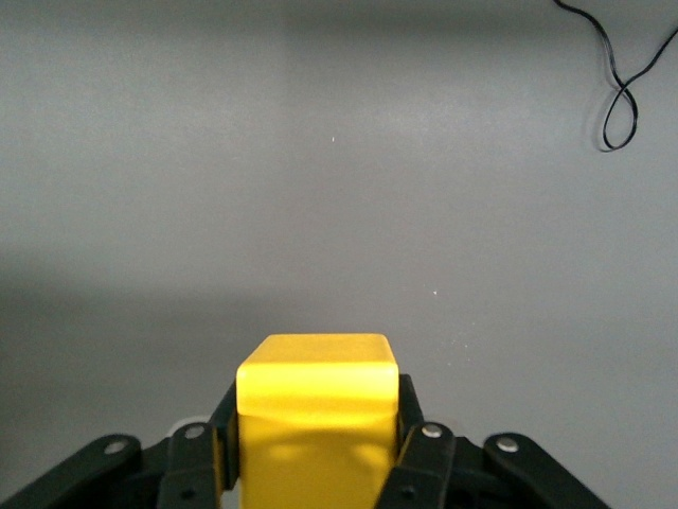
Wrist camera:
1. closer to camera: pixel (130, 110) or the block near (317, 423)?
block near (317, 423)
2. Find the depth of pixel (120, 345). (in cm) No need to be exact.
56
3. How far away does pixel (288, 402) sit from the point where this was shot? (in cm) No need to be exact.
12
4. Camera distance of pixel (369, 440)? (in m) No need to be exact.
0.12
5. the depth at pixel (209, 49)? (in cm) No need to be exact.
49
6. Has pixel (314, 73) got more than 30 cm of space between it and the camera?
Yes.
